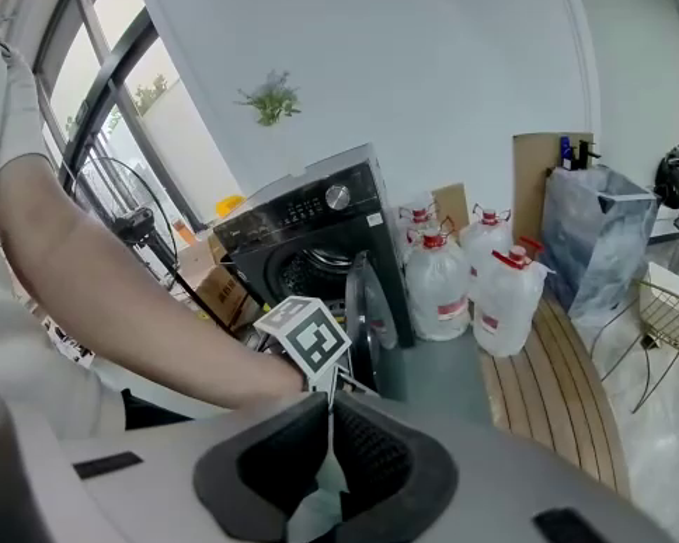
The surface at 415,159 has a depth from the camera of 108.2 centimetres.
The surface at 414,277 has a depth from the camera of 79.0 centimetres.
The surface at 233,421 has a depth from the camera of 6.2 centimetres.
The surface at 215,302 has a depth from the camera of 148.4 centimetres.
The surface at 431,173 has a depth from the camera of 111.2 centimetres.
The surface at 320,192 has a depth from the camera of 55.4 centimetres.
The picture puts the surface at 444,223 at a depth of 76.1 centimetres.
